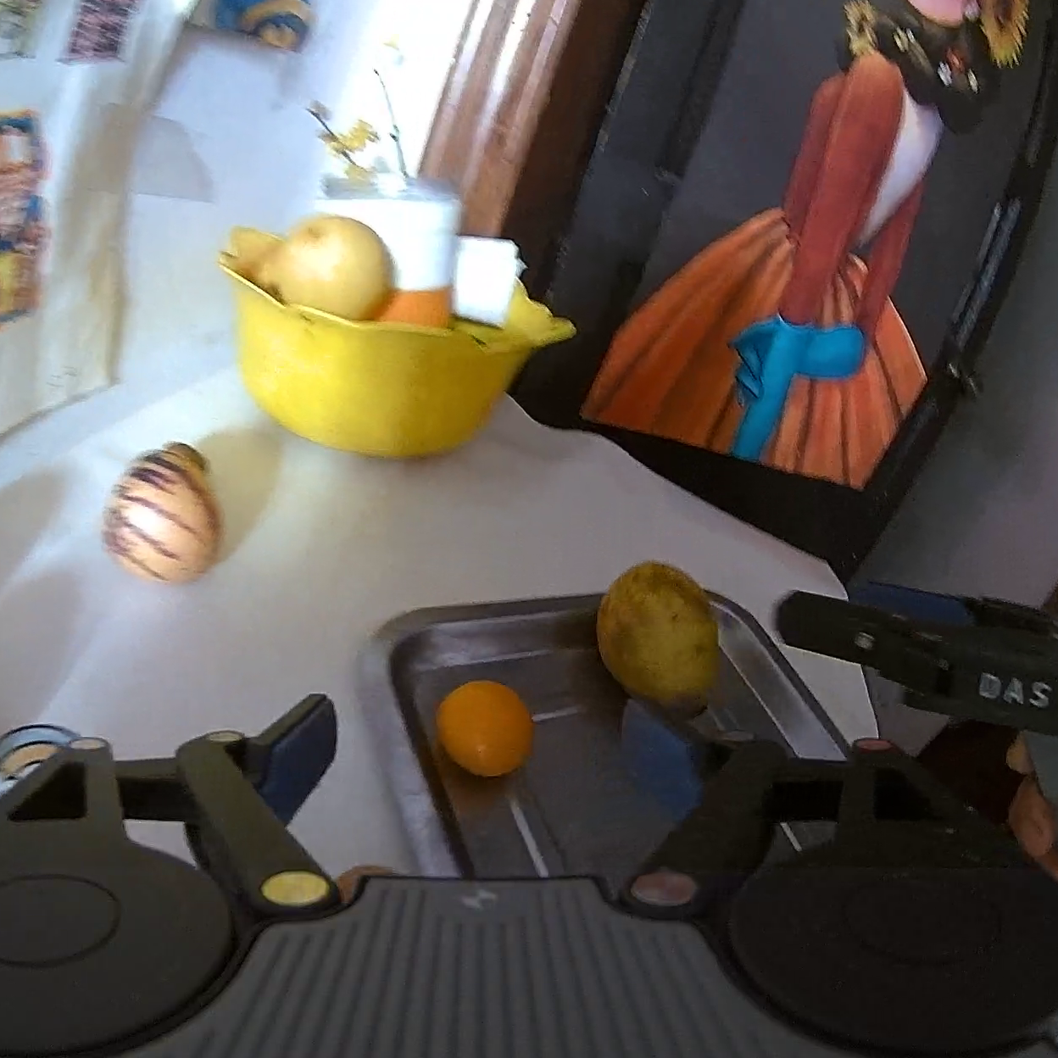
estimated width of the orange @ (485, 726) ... 32 mm.
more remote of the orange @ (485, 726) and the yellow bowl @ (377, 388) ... The yellow bowl.
